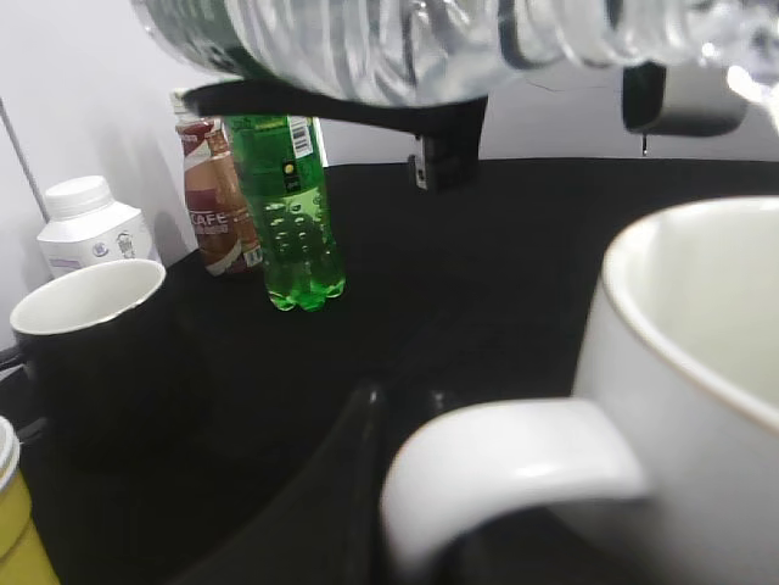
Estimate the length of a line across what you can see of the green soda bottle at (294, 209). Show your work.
True size ≈ 4.8 cm
Edges: (252, 217), (326, 204)
Apparent size = √((326 − 252)² + (217 − 204)²) = 75 px
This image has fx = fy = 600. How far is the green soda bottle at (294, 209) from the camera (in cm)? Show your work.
Depth = focal length × true size ÷ apparent size = 600 × 4.8 ÷ 75 = 38.4 cm
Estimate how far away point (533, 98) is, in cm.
61.3
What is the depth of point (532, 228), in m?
0.47
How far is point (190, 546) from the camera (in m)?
0.25
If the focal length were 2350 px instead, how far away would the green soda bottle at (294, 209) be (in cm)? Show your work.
Depth = focal length × true size ÷ apparent size = 2350 × 4.8 ÷ 75 = 150.4 cm
